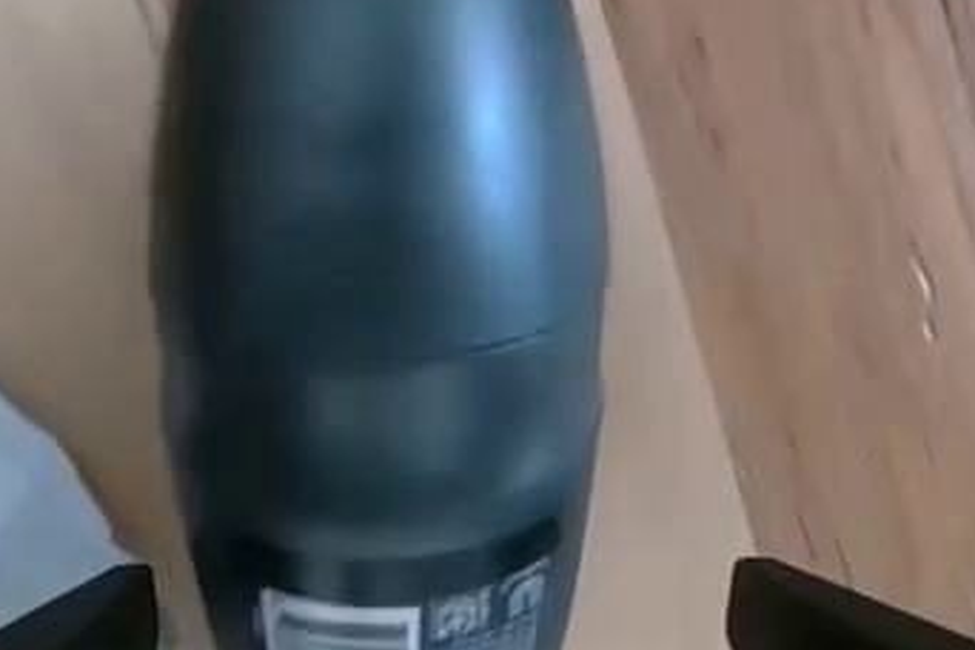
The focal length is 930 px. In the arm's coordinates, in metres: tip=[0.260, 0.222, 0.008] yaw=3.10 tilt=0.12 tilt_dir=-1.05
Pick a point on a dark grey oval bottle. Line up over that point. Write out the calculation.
Dark grey oval bottle: at (383, 223)
Spot straight below the gripper: (461, 593)
Gap right in the image ≈ -0.008 m
Gap up in the image ≈ 0.044 m
Image right, in the arm's axes = (cos(yaw), sin(yaw)) = (cos(3.10), sin(3.10)) = (-0.999, 0.042)
Image up, in the arm's axes = (-sin(yaw), cos(yaw)) = (-0.042, -0.999)
Move = gap right × image right + gap up × image up = -0.008 × (-0.999, 0.042) + 0.044 × (-0.042, -0.999) = (0.006, -0.044) m
New position = tip + move = (0.260, 0.222) + (0.006, -0.044) = (0.266, 0.178) m
Length of the move = √(0.006² + (-0.044)²) = 0.044 m
Lined up already (within 0.02 m)? 0.044 ≥ 0.02, so no
